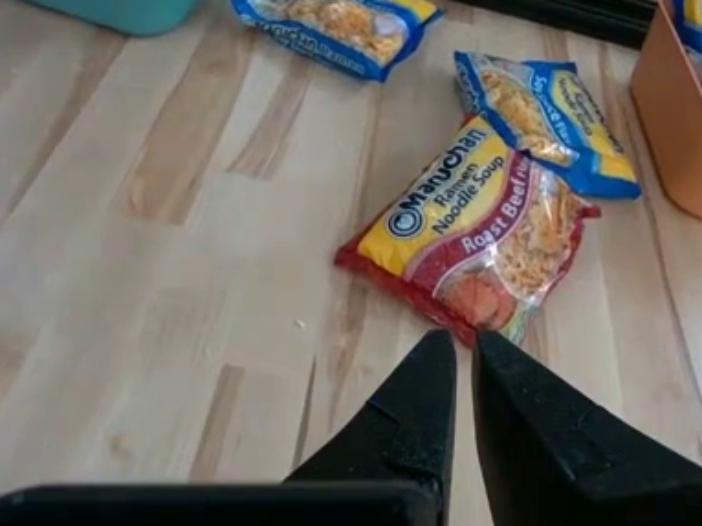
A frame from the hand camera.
pixel (444,83)/pixel (327,316) farther from lens: pixel (444,83)
camera range to pixel (164,13) (mm): 435
pixel (0,81) depth (mm): 399
distance between pixel (118,173) and pixel (143,165) (mm): 15
depth order pixel (442,39) vs pixel (118,173) - farther: pixel (442,39)
pixel (143,165) z-depth (mm): 374
